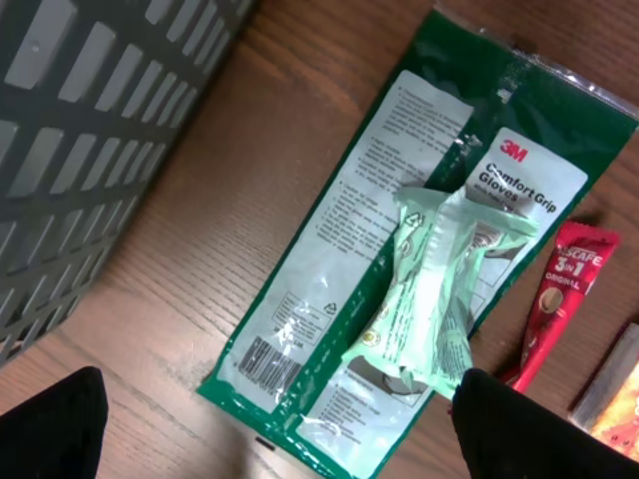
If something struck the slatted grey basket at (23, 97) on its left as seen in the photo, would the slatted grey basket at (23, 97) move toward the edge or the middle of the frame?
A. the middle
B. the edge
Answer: A
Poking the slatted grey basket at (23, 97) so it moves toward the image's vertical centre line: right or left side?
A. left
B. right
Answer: A
